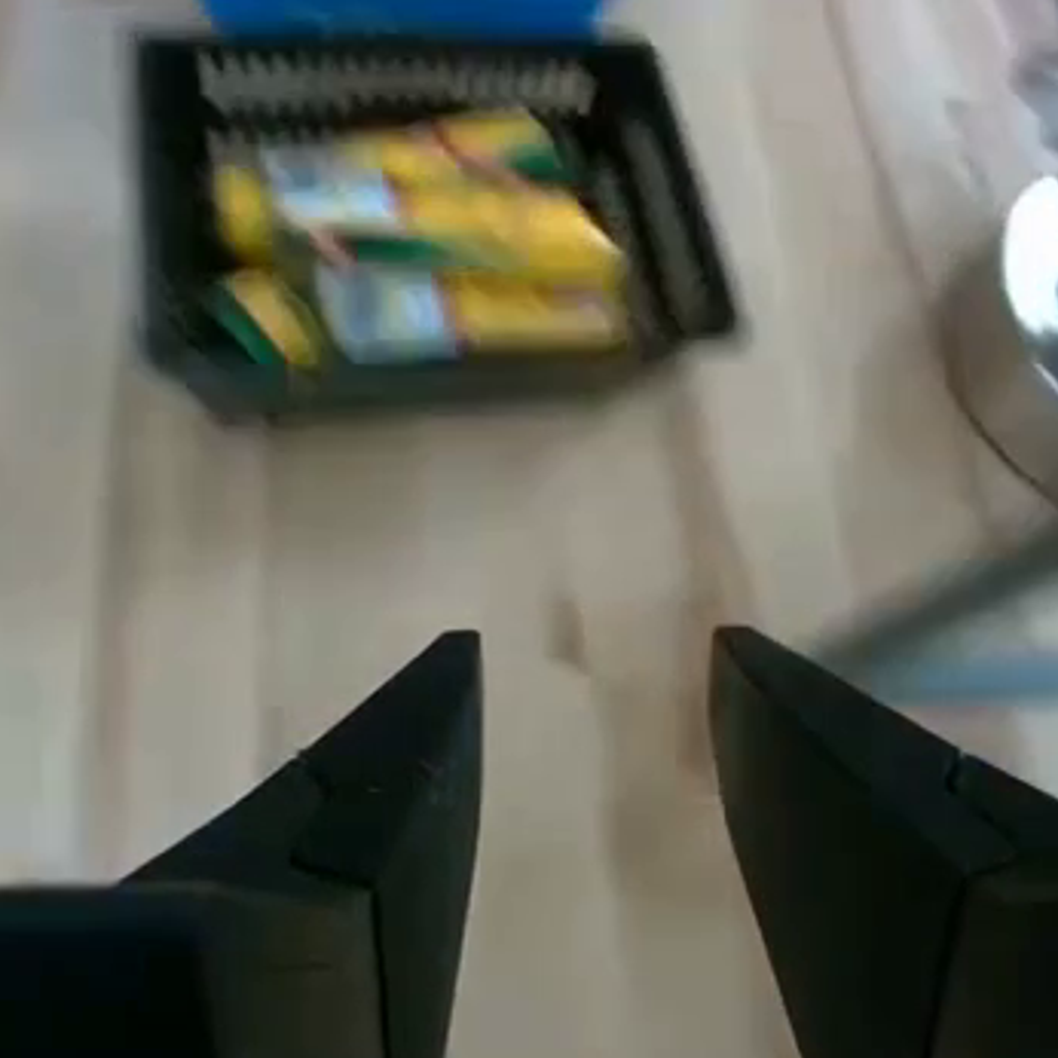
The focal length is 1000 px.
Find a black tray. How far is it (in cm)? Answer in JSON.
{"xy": [240, 93], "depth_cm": 28.5}
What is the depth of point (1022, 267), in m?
0.330
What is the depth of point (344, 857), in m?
0.062
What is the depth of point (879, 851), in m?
0.067
